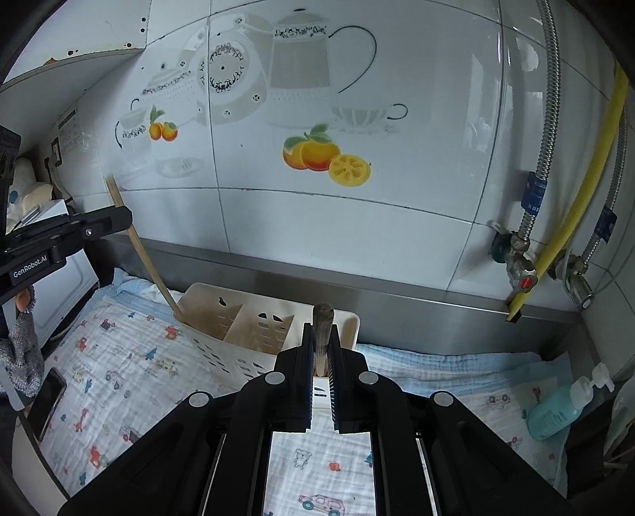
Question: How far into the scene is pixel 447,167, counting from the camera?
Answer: It's 21.5 centimetres away.

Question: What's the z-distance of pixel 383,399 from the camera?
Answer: Estimated at 6.2 centimetres.

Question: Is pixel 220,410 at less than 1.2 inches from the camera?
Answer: No

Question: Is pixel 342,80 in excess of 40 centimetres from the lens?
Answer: No

